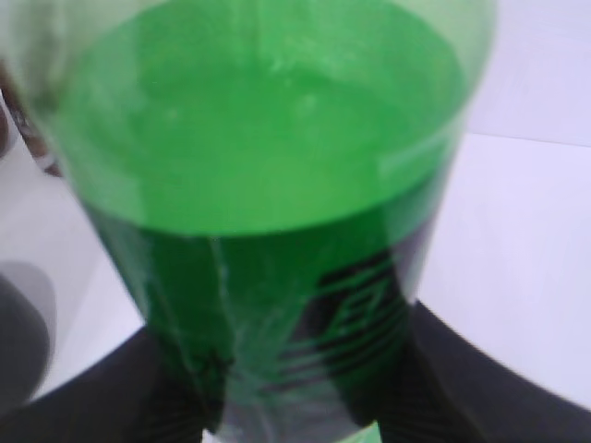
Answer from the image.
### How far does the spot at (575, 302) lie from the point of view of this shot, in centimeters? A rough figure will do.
About 30 cm

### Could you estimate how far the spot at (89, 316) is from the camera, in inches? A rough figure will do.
About 11 in

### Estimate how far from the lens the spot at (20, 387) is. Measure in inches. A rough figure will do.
About 9 in

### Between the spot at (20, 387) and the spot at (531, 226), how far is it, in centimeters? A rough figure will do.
About 34 cm

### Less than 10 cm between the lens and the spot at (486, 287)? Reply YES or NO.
NO

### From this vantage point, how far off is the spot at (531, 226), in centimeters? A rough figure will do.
About 34 cm

